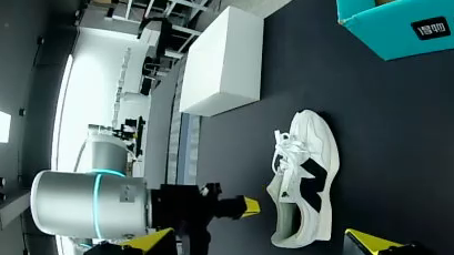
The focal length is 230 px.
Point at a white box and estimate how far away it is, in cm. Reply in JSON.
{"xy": [223, 69], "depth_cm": 62.7}
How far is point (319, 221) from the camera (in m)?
0.437
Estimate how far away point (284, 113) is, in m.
0.612
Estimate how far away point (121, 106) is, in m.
3.722
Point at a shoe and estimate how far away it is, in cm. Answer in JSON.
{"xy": [304, 163], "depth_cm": 49.6}
